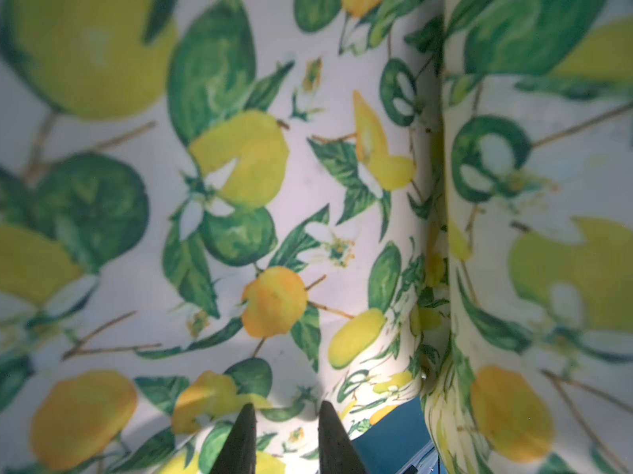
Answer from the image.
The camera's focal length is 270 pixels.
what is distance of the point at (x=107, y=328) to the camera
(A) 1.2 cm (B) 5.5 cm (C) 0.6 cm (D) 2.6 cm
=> B
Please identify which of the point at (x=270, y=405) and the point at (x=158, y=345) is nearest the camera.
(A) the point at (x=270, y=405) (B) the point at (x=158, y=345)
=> B
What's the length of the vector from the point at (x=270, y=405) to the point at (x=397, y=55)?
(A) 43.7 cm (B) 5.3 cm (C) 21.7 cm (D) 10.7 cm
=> D
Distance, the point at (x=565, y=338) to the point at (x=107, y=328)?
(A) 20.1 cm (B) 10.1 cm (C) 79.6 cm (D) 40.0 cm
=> B
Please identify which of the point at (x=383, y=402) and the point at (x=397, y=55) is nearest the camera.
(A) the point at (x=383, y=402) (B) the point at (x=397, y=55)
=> B
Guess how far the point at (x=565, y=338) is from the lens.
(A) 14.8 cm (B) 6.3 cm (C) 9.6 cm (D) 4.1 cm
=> B
